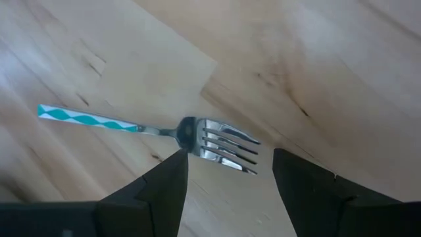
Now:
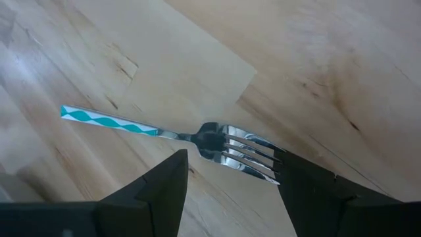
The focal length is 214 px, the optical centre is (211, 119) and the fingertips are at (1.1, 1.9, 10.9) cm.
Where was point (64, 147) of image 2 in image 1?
[39, 147]
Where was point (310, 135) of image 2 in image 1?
[267, 123]
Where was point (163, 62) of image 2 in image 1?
[130, 58]
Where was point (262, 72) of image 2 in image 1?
[222, 64]
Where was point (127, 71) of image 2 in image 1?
[96, 67]
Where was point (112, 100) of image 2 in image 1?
[83, 97]
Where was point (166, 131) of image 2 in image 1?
[147, 127]
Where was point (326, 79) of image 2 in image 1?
[278, 69]
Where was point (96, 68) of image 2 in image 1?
[64, 65]
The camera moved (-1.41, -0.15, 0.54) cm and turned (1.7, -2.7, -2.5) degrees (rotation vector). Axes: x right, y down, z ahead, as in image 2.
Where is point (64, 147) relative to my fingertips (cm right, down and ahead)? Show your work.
Match in image 1: (39, 147)
Lens distortion: small
With the camera's turn undone = (39, 147) rotated by (-1.7, 2.7, 2.5) degrees = (53, 145)
Parallax in x = 53 - 64 = -11 px
Pixels from centre = 53 - 211 = -158 px
Depth = (focal length · move right - pixels from centre · move ahead) / parallax = (214 · (-1.41) - (-158) · 0.54) / (-11) = (-301.74 - (-85.32)) / (-11) = -216.42 / (-11) = 19.7 cm
Right of the camera ≈ -13.7 cm
Down from the camera ≈ 2.6 cm
Offset = (right, down, depth) - fingertips = (-13.7, 2.6, 19.7) - (1.1, 1.9, 10.9) = (-14.8, 0.7, 8.8) cm
Between the fingers? no
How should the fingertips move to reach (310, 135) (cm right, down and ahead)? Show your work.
Match in image 1: (267, 123)
Lens distortion: small
With the camera's turn undone = (267, 123) rotated by (-1.7, 2.7, 2.5) degrees = (278, 132)
Parallax in x = 278 - 310 = -32 px
Pixels from centre = 278 - 211 = 67 px
Depth = (focal length · move right - pixels from centre · move ahead) / parallax = (214 · (-1.41) - 67 · 0.54) / (-32) = (-301.74 - 36.18) / (-32) = -337.92 / (-32) = 10.6 cm
Right of the camera = (x - centre x) · depth / focal length = (310 - 211) · 10.6 / 214 = 4.9 cm
Down from the camera = (y - centre y) · depth / focal length = (135 - 119) · 10.6 / 214 = 0.8 cm
Offset = (right, down, depth) - fingertips = (4.9, 0.8, 10.6) - (1.1, 1.9, 10.9) = (3.8, -1.1, -0.3) cm
Between the fingers? maybe
